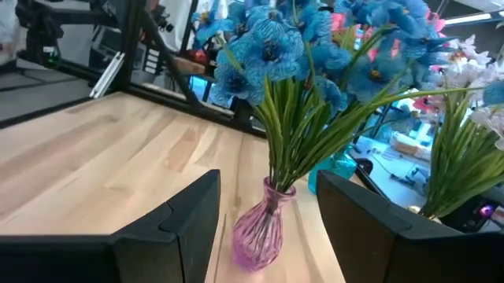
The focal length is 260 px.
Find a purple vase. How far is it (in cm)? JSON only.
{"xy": [257, 239], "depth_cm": 27.7}
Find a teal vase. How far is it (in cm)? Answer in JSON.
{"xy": [340, 163], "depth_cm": 51.4}
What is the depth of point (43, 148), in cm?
38.3
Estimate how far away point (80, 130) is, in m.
0.467
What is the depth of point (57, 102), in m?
0.541
